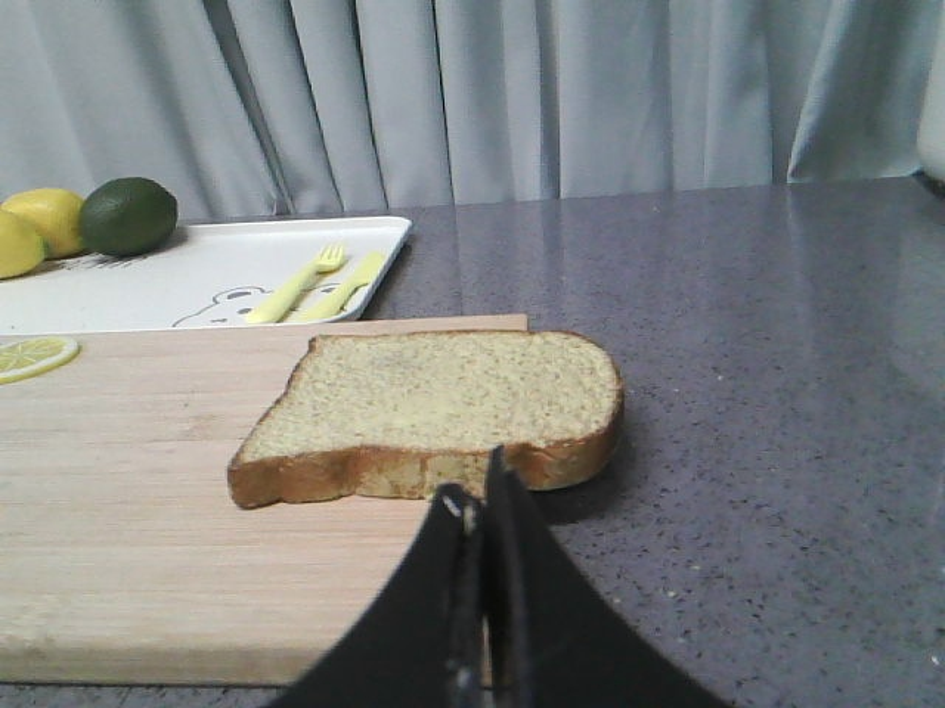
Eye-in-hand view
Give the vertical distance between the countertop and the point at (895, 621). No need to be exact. It's 0.00 meters up.
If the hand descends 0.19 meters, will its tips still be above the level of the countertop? no
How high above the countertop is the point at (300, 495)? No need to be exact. Its height is 0.02 meters.
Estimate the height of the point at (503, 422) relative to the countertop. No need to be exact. It's 0.03 meters up.
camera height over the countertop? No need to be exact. The camera is at 0.17 meters.
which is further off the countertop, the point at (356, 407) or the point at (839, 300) It's the point at (356, 407).
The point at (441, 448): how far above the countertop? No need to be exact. Its height is 0.03 meters.
